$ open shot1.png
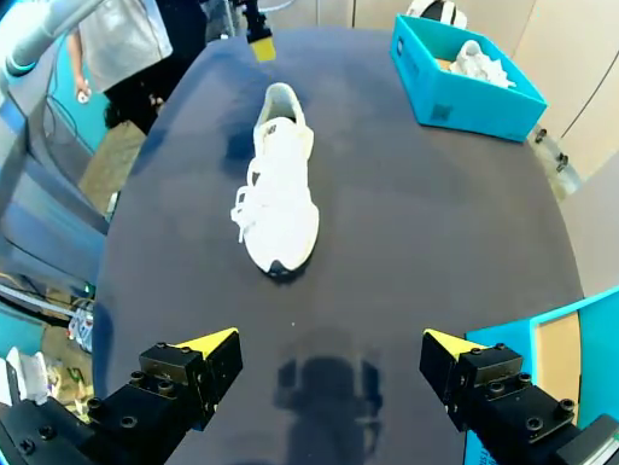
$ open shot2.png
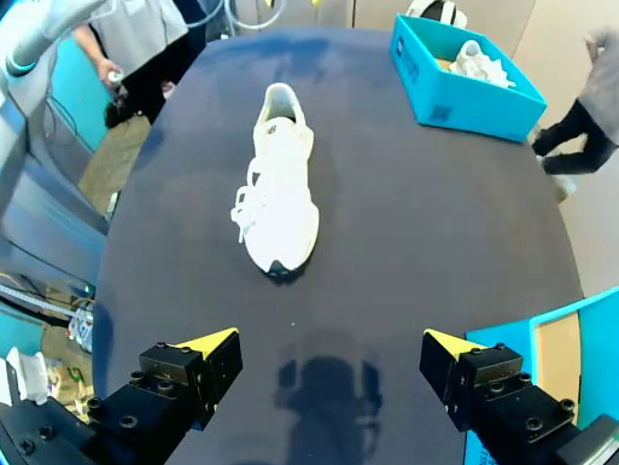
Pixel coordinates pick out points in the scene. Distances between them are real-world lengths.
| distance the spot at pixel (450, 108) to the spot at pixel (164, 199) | 58.1cm |
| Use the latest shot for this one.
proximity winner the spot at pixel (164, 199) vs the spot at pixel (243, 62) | The spot at pixel (164, 199) |
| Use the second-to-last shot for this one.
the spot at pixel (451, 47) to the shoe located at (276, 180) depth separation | 22.4cm |
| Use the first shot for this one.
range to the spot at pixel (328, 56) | 60.2cm |
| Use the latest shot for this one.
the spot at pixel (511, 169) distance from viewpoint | 40.7cm |
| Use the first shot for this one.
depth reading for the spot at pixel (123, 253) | 38.5cm |
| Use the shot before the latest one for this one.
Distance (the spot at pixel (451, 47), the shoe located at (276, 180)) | 73.2cm |
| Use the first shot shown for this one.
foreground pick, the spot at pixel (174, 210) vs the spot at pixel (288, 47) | The spot at pixel (174, 210) |
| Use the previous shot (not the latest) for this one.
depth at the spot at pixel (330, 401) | 27.5cm |
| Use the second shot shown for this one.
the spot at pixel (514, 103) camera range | 34.6cm |
